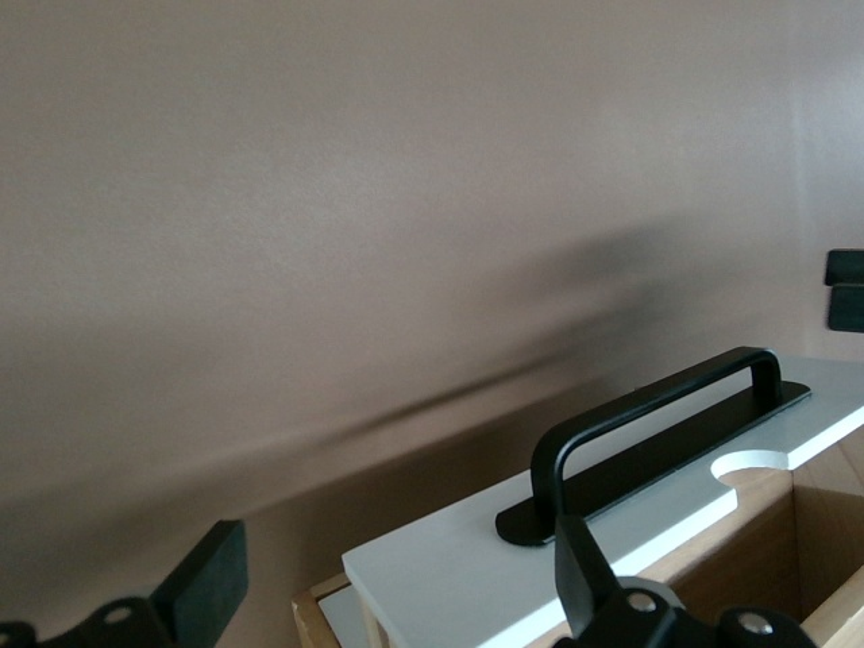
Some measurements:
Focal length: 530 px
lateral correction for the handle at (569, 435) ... Right by 64 millimetres
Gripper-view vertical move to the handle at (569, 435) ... Up
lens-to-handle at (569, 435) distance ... 213 millimetres
